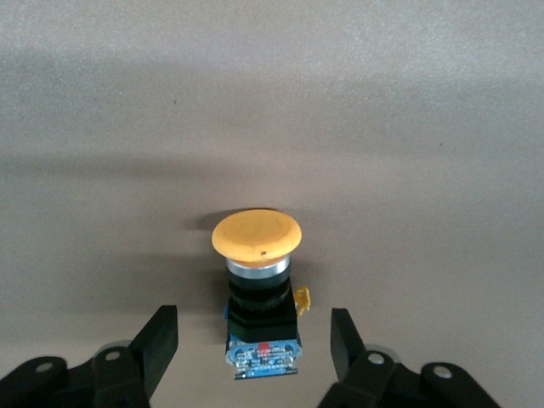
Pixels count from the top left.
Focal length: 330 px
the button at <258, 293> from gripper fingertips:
3.2 cm
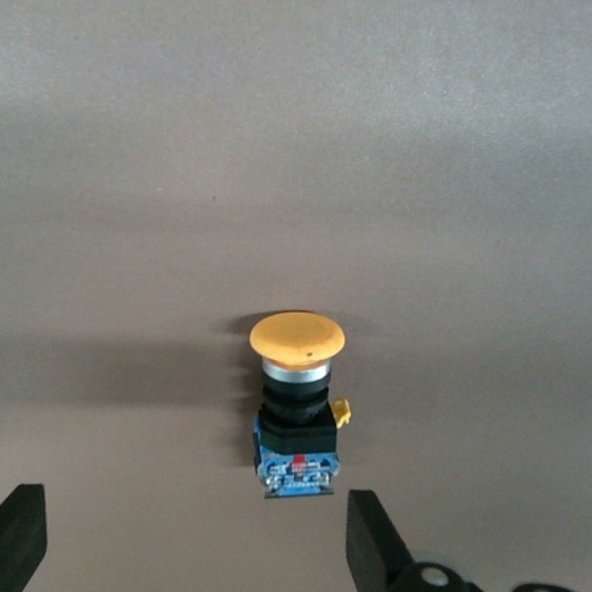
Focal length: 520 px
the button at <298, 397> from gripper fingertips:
6.9 cm
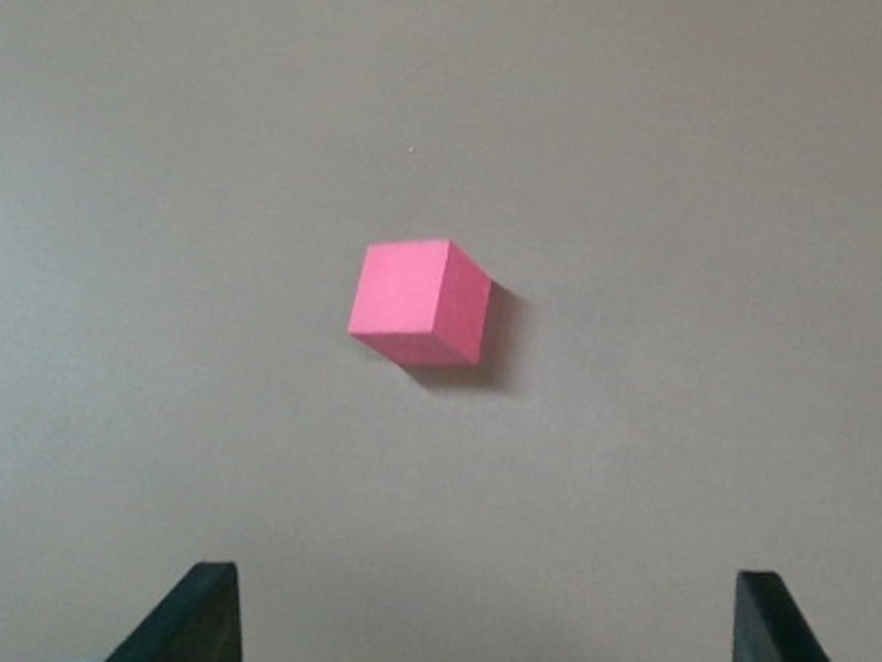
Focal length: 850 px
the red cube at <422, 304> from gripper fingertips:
33.1 cm
